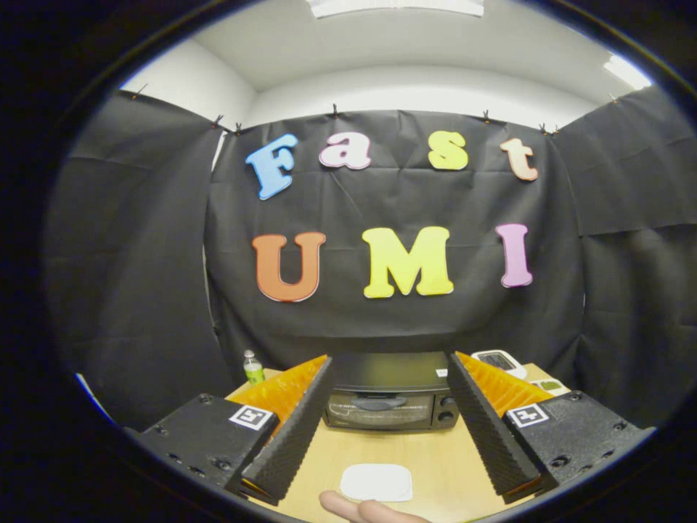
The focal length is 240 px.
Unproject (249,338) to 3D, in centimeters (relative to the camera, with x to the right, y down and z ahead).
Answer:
(-45.1, 37.6, 93.5)

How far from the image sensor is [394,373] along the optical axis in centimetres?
51.3

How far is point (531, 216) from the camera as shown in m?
0.822

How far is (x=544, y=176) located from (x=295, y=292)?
1362 mm

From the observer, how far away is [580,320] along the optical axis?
2.287 ft

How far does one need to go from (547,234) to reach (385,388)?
1.031 meters

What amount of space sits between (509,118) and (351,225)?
124.2cm

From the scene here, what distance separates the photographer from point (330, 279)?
0.918 m

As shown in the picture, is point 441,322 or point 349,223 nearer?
point 441,322

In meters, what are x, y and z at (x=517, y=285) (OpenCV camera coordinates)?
(0.683, 0.110, 0.791)

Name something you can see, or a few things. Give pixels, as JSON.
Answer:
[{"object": "tan table", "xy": [430, 455]}]

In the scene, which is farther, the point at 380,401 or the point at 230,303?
the point at 230,303

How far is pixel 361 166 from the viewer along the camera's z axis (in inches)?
38.75

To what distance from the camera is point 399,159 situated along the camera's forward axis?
970 mm

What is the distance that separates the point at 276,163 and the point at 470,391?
119.9cm

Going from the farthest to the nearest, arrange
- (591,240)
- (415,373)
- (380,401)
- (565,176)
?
(565,176) > (591,240) > (415,373) > (380,401)

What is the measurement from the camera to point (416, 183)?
94.7 centimetres

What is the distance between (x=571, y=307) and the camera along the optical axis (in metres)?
0.721
